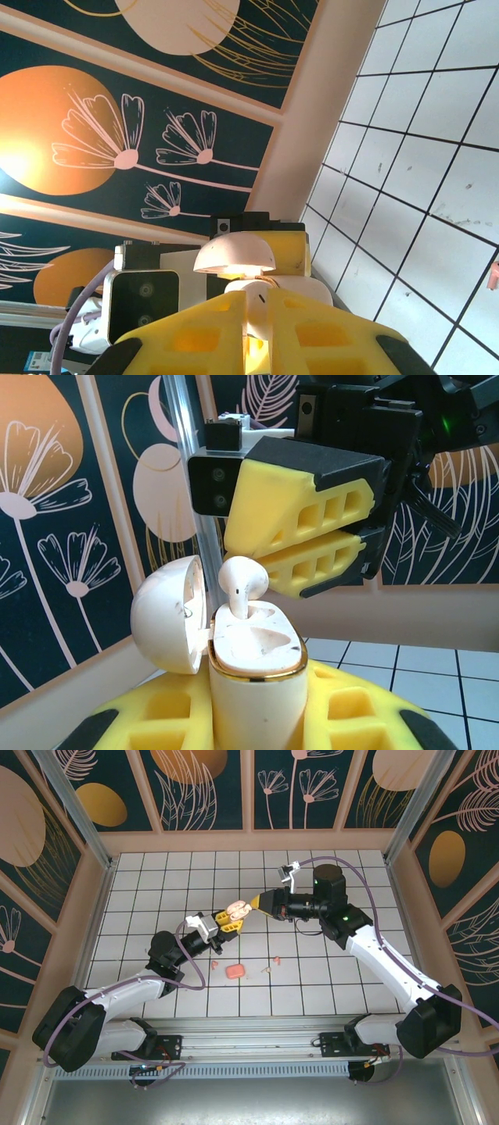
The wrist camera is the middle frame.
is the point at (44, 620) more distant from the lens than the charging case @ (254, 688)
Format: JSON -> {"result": true}
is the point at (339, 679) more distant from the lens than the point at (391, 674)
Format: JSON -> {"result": false}
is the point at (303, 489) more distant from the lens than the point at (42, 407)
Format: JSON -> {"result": false}
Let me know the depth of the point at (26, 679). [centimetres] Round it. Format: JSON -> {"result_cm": 50}
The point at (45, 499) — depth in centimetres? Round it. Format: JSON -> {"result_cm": 54}
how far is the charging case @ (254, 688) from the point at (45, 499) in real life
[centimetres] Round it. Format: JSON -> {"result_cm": 62}
